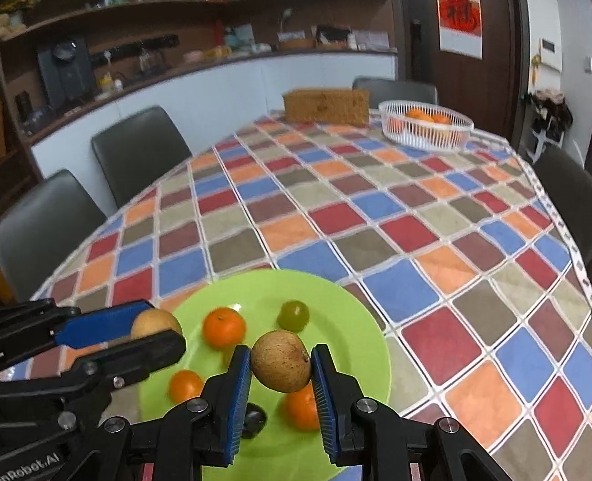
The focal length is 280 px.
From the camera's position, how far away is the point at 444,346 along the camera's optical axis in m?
0.226

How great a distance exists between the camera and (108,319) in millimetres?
119

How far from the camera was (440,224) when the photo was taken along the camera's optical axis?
0.373 m

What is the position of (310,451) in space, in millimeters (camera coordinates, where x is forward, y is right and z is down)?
(156, 12, 148)

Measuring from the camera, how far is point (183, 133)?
1.202 meters

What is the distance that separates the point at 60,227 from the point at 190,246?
60.1 centimetres

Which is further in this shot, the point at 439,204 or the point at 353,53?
the point at 353,53

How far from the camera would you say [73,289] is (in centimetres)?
33.5

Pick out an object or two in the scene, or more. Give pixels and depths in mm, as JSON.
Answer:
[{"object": "dark grape", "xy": [253, 420], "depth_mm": 169}, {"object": "green grape", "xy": [294, 315], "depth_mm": 242}]

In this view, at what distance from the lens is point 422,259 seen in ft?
1.047

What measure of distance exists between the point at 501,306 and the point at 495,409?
0.410 ft

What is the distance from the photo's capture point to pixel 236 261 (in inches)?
13.52

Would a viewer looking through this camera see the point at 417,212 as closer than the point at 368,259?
No

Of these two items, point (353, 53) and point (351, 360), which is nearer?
point (351, 360)

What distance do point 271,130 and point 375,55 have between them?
1185mm

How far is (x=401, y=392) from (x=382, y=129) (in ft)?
2.219

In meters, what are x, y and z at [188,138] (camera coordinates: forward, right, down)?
(1.237, -0.513, -0.512)

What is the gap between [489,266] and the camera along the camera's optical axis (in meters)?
0.299
